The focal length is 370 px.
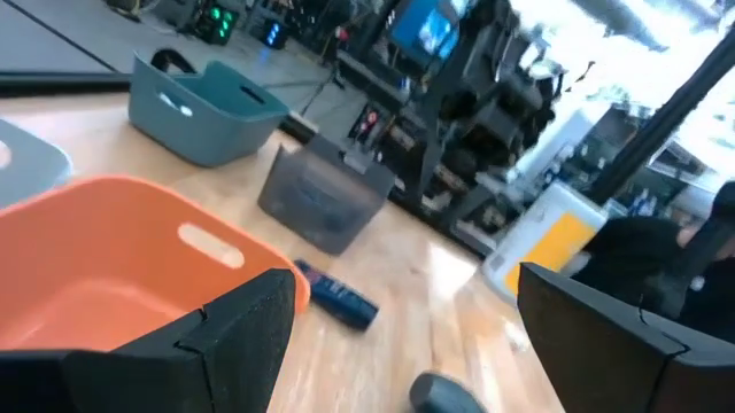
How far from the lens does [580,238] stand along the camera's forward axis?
2.009ft

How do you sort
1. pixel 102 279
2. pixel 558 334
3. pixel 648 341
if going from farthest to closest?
pixel 102 279 > pixel 558 334 > pixel 648 341

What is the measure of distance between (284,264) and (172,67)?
0.544m

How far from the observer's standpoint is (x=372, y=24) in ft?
4.305

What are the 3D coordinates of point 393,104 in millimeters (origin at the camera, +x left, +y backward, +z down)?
(-79, -1300, -369)

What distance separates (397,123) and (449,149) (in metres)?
0.067

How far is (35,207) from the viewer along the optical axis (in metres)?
0.178

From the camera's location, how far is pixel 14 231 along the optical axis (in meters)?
0.173

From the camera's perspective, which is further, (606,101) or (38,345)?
(606,101)

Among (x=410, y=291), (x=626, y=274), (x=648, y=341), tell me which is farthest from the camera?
(x=626, y=274)

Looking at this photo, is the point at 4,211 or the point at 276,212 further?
the point at 276,212

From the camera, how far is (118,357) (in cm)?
4.4

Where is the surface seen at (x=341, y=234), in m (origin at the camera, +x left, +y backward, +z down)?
(0.035, -0.444, 0.029)

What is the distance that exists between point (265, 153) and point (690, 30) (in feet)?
14.886

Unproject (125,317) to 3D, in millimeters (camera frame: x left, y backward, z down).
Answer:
(160, -240, 70)

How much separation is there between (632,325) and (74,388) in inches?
3.29

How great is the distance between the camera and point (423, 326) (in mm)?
441

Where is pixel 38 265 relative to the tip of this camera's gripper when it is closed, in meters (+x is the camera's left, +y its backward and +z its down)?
(0.190, -0.090, 0.011)

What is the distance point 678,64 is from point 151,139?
4668mm

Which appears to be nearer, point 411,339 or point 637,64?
point 411,339

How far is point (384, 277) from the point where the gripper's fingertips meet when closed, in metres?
0.384

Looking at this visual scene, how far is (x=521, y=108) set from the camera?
42.3 centimetres

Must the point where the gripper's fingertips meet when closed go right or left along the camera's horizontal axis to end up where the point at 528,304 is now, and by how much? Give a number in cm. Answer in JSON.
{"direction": "right", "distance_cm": 3.2}

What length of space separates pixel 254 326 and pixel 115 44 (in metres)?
3.839

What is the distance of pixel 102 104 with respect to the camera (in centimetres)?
44.3

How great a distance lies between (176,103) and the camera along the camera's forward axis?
0.416m

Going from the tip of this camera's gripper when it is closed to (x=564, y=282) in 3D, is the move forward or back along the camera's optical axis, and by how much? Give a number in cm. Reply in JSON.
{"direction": "back", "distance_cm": 2.1}
